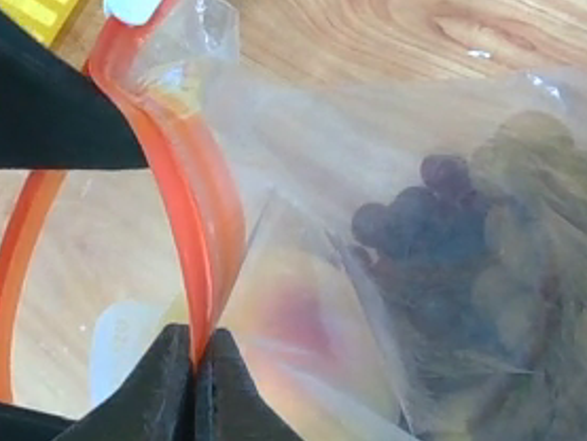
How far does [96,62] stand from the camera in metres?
0.224

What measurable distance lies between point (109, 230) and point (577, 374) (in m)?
0.233

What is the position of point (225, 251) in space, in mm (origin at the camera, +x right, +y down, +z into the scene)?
(-13, 6, 150)

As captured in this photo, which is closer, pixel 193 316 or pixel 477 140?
pixel 193 316

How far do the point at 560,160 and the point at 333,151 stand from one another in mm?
96

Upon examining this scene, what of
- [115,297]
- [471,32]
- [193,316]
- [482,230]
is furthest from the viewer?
[115,297]

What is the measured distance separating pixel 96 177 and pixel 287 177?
11.2cm

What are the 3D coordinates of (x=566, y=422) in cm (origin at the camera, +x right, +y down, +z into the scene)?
(10.1, 7.5, 31.0)

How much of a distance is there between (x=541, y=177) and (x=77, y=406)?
0.797 feet

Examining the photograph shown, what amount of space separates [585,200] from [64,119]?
21.2 cm

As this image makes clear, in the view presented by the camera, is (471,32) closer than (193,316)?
No

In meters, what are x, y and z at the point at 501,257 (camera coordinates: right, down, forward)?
(0.081, 0.015, 0.332)

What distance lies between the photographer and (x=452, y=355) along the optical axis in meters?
0.322

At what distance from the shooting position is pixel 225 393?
10.8 centimetres

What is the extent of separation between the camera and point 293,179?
37.8cm

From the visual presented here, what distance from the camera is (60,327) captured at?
16.36 inches

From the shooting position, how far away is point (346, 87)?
1.278 feet

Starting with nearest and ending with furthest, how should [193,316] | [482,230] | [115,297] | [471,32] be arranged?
1. [193,316]
2. [482,230]
3. [471,32]
4. [115,297]

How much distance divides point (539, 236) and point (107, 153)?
7.19 inches

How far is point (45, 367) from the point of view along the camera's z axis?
0.414m

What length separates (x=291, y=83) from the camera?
40.1 centimetres

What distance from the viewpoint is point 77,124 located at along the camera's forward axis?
217 mm
